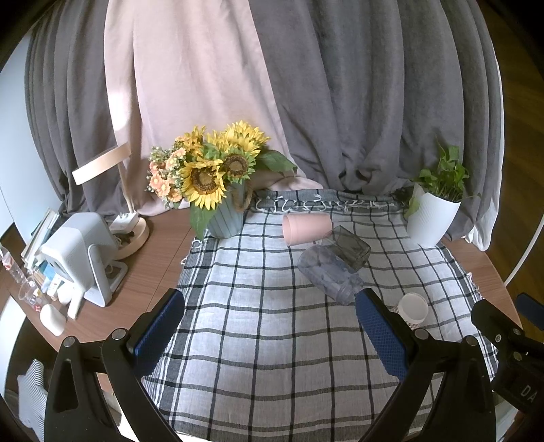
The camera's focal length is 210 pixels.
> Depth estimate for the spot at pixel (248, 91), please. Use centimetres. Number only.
42.7
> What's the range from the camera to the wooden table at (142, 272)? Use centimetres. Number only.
45.4
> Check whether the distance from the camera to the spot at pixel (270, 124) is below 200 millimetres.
No.
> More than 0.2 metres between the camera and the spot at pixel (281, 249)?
Yes.
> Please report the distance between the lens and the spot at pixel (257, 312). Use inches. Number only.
14.3
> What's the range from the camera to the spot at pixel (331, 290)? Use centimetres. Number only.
33.9
